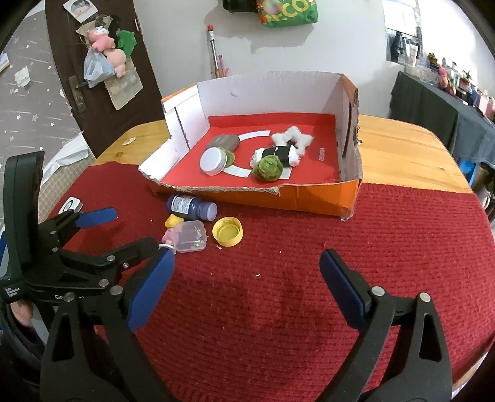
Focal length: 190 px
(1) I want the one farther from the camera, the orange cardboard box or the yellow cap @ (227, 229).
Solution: Of the orange cardboard box and the yellow cap @ (227, 229), the one sitting further away is the orange cardboard box.
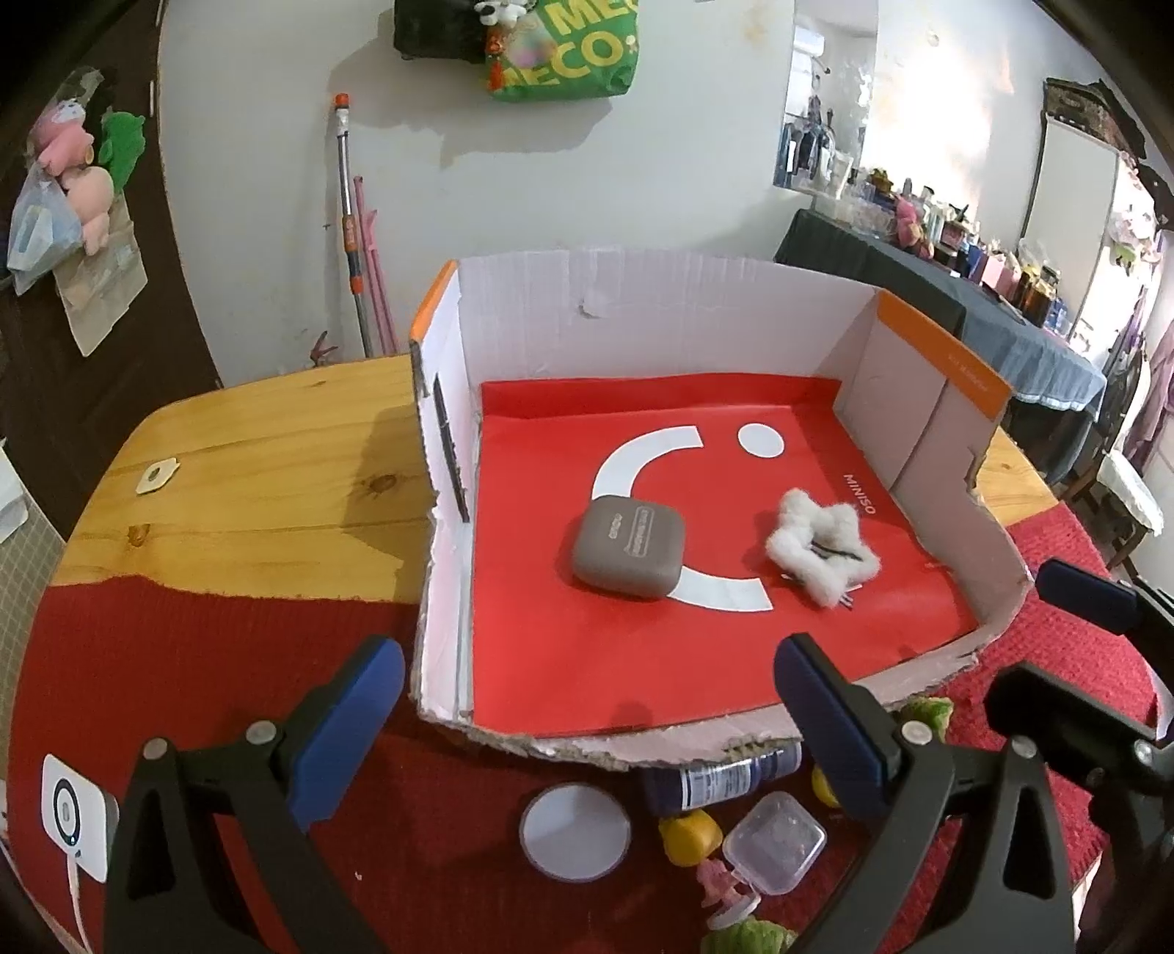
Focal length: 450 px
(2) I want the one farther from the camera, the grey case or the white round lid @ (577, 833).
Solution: Of the grey case and the white round lid @ (577, 833), the one sitting further away is the grey case.
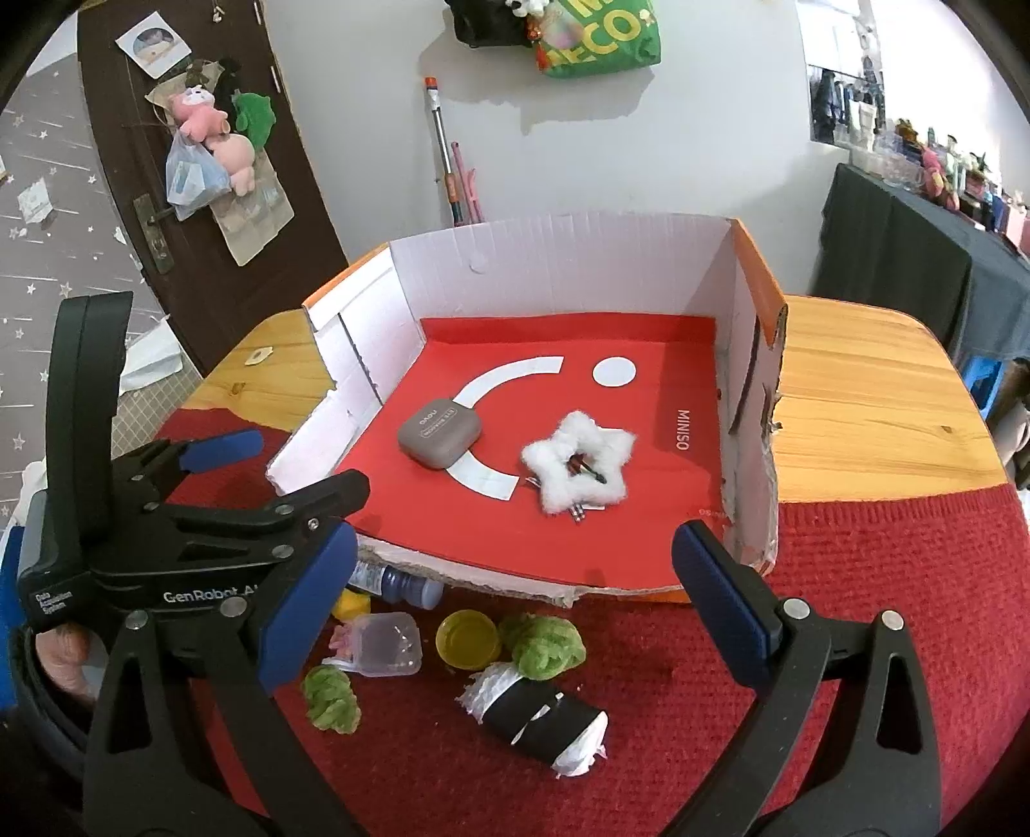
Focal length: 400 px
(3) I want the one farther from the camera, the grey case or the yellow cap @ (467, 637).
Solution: Of the grey case and the yellow cap @ (467, 637), the one sitting further away is the grey case.
